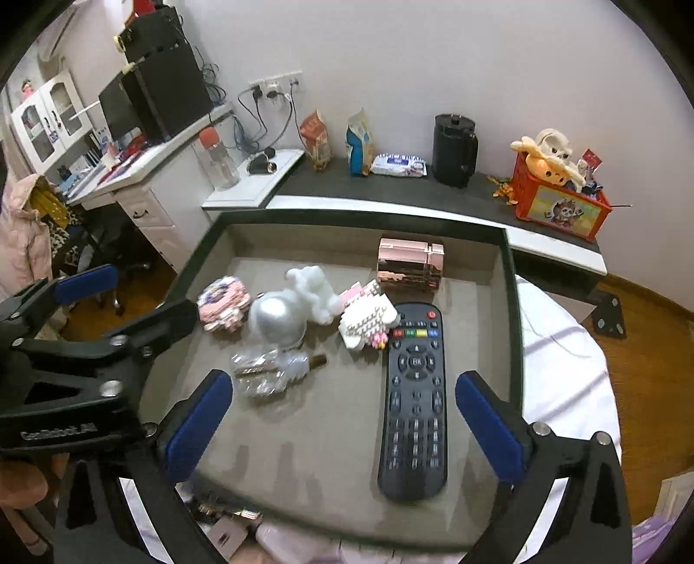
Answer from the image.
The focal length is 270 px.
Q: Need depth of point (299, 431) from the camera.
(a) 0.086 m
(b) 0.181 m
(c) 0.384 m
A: b
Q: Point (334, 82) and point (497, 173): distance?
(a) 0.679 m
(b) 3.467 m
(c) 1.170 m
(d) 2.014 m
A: a
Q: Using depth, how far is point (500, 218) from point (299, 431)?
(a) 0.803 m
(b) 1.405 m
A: a
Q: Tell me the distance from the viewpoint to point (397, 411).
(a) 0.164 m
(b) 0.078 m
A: a
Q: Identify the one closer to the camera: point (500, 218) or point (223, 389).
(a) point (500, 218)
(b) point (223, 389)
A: b
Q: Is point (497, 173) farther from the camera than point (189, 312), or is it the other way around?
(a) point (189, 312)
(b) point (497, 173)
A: b
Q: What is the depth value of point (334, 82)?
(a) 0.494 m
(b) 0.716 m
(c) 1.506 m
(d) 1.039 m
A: b
